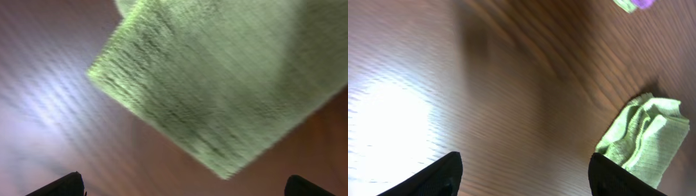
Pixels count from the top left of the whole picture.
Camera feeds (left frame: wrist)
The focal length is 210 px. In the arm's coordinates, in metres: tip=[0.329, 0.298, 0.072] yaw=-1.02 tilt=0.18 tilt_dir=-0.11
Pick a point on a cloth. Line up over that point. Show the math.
Cloth: at (235, 76)
Going straight down, the gripper lands at: (171, 129)
Offset right in the picture ≈ 0.041 m
Offset up in the picture ≈ 0.044 m
Picture right, in the arm's axes = (cos(yaw), sin(yaw)) = (cos(-1.02), sin(-1.02)) = (0.523, -0.852)
Picture up, in the arm's axes = (-sin(yaw), cos(yaw)) = (0.852, 0.523)
Move = offset right · picture right + offset up · picture up = 0.041 · (0.523, -0.852) + 0.044 · (0.852, 0.523) = (0.059, -0.012) m
New position = tip + move = (0.329, 0.298) + (0.059, -0.012) = (0.388, 0.286) m
Length of the move = √(0.059² + (-0.012)²) = 0.060 m
Lined up before moving (within 0.02 m)? 0.060 ≥ 0.02, so no
